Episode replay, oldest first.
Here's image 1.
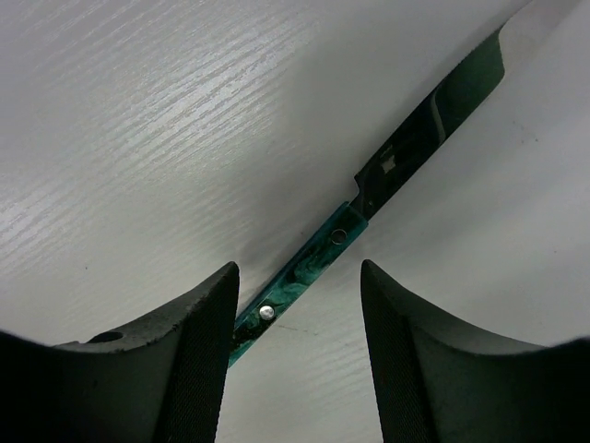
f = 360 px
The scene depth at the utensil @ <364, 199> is 15.0 centimeters.
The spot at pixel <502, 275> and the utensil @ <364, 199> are 7.6 centimeters apart.
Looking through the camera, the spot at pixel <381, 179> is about 14.7 centimeters away.
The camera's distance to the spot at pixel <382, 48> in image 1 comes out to 13.2 centimeters.
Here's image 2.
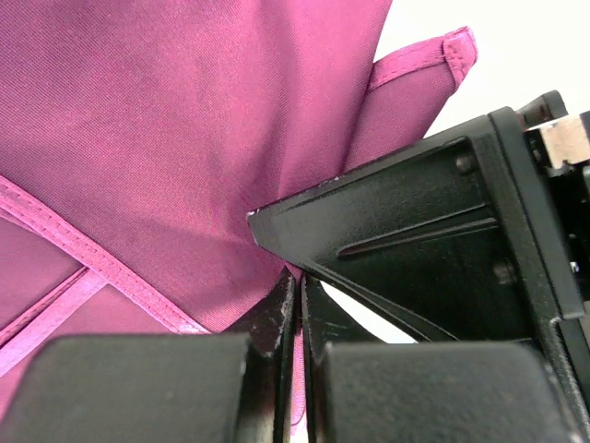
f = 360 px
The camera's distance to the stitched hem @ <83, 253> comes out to 12.0 centimeters.
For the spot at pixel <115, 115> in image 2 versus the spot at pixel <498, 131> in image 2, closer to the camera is the spot at pixel <498, 131> in image 2.
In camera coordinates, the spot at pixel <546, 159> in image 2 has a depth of 7.7 centimeters.
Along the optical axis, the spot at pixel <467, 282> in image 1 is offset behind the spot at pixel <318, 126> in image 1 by 2.3 centimeters.
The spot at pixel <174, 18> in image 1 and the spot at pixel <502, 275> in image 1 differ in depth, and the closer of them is the spot at pixel <174, 18> in image 1.
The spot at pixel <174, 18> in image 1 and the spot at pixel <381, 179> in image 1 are 9.8 centimeters apart.
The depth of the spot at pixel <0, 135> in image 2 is 10.0 centimeters.
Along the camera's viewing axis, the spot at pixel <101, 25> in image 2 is 10.2 centimeters out.
